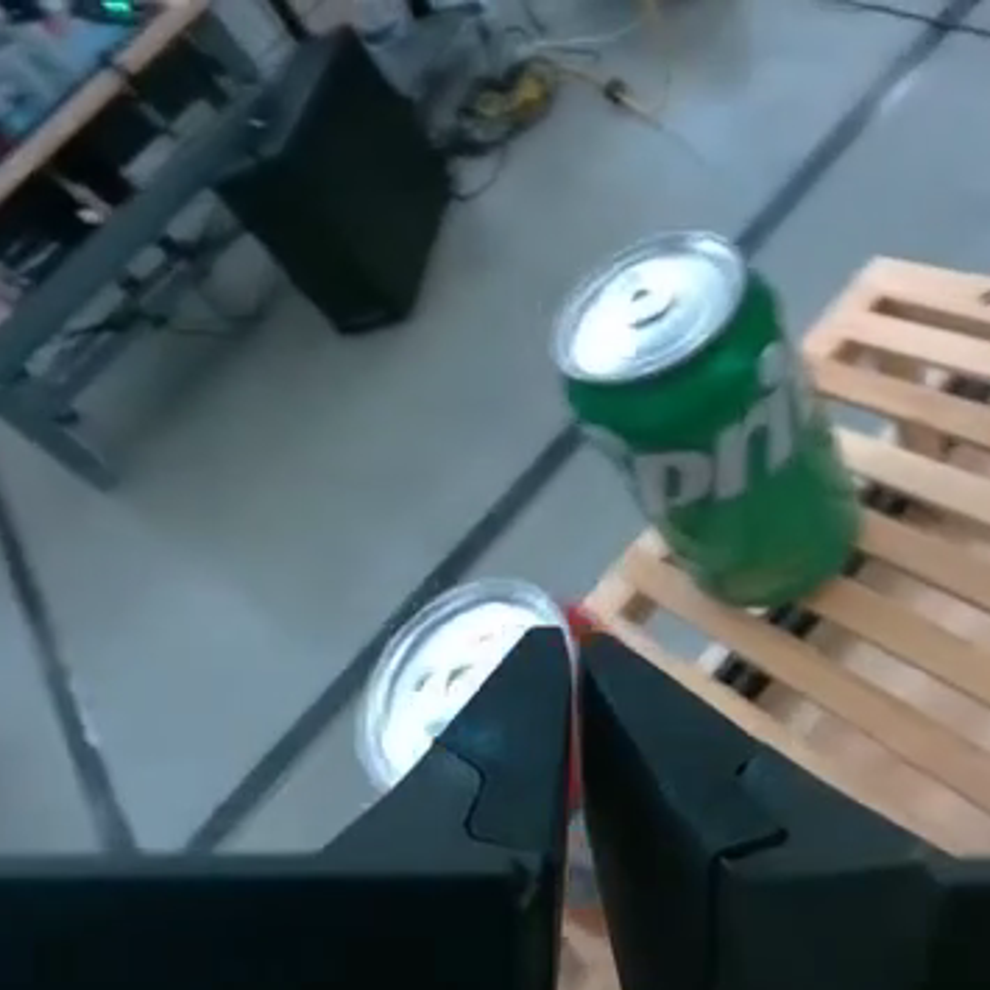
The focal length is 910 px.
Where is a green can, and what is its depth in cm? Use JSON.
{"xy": [698, 408], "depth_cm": 23.5}
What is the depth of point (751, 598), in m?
0.301
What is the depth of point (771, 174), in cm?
204.6
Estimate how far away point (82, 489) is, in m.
2.853
